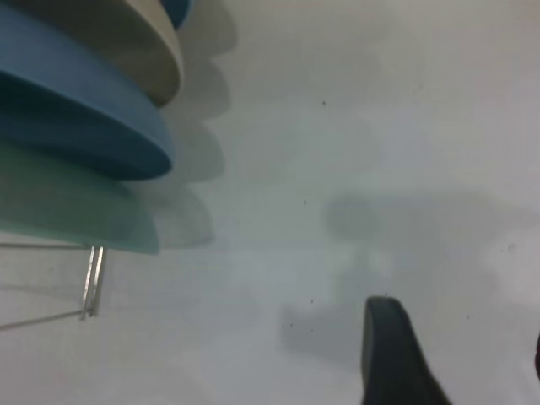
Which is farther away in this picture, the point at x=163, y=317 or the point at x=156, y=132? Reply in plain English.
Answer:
The point at x=163, y=317 is farther.
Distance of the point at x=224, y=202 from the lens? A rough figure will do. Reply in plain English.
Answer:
It's 308 mm away.
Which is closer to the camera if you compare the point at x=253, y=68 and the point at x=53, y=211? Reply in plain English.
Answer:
The point at x=53, y=211 is closest.
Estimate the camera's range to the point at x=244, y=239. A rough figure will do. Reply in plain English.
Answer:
The point at x=244, y=239 sits about 305 mm away.
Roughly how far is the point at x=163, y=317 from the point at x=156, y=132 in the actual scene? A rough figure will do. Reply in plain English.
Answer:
The distance is about 144 mm.
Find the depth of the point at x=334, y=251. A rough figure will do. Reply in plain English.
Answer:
I'd estimate 302 mm.
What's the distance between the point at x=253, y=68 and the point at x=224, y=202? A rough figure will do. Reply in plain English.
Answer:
Around 84 mm.
